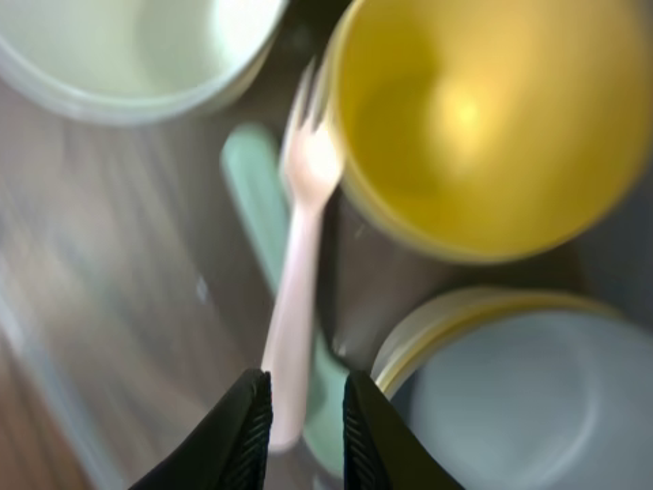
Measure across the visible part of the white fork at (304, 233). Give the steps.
Real size ≈ 17.4 cm
Endpoints: (284, 449), (320, 70)
Apparent size = √((320 - 284)² + (449 - 70)²) = 381 px
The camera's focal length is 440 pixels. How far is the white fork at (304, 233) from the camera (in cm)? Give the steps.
Distance = focal length · real size / apparent size = 440 · 17.4 / 381 = 20.1 cm
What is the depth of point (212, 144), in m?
0.189
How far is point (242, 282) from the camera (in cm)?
20.0
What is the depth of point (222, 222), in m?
0.195
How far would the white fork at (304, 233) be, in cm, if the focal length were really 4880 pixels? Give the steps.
Distance = focal length · real size / apparent size = 4880 · 17.4 / 381 = 222.9 cm
